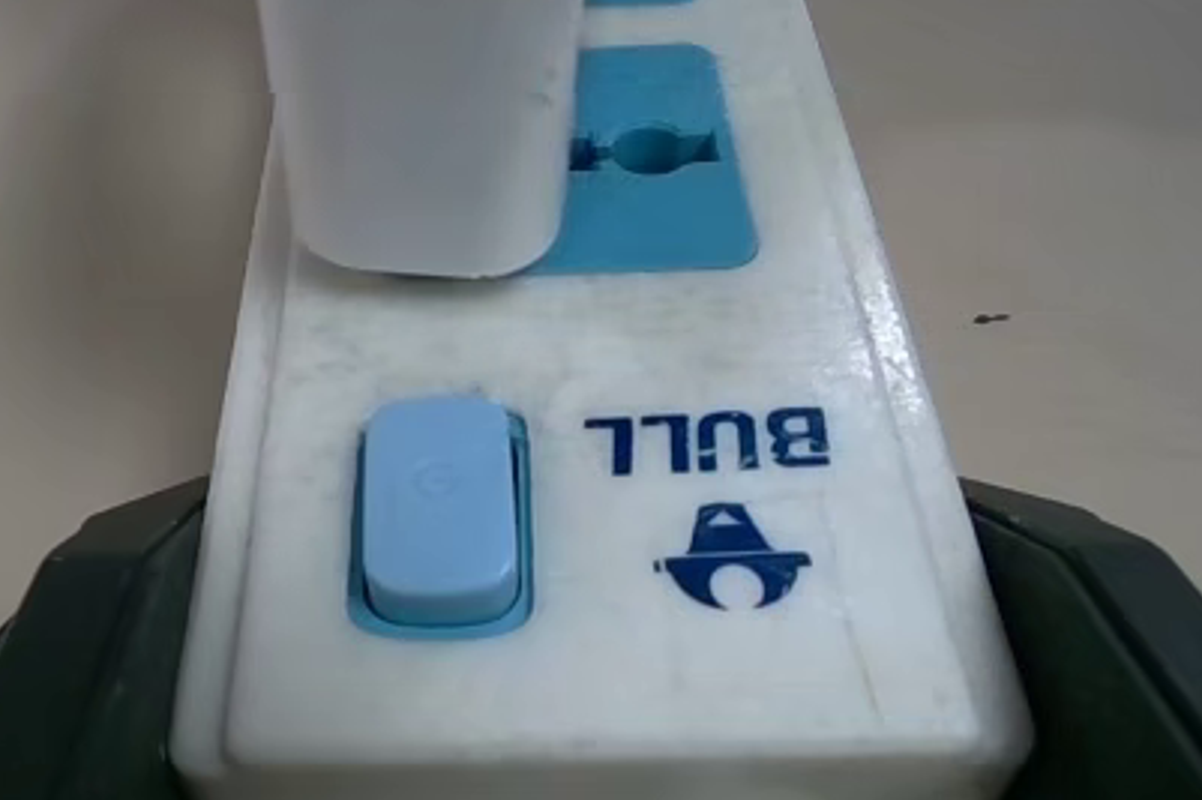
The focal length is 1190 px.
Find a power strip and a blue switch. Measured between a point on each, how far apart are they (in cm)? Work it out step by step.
Power strip: pixel (747, 681), depth: about 7.7 cm
Blue switch: pixel (436, 465), depth: about 8.5 cm
Difference in the image plane: about 2.5 cm
Depth difference = 8.5 - 7.7 = 0.8 cm
Distance = sqrt(difference in the image plane^2 + depth difference^2) = sqrt(2.5^2 + 0.8^2) = 2.6 cm
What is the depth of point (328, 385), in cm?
9.4
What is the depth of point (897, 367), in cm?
9.4
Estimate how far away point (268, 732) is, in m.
0.07
